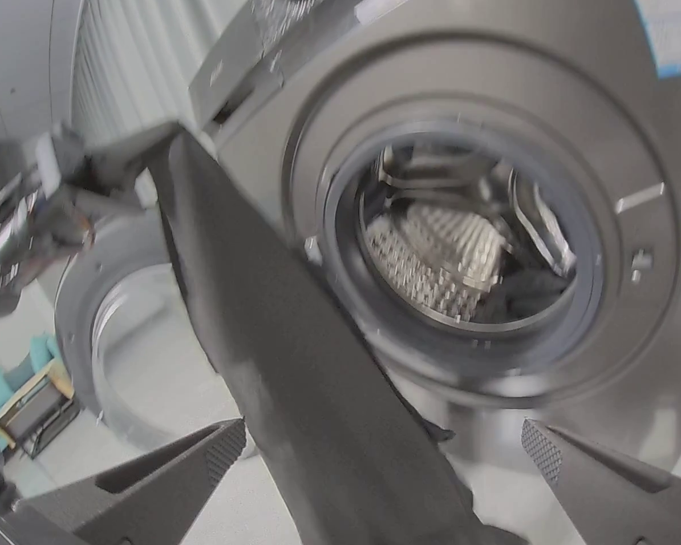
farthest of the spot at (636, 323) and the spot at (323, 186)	spot at (323, 186)
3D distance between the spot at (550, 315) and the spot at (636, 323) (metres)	0.125
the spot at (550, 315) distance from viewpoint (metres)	0.313
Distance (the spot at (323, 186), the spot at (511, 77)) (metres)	0.233
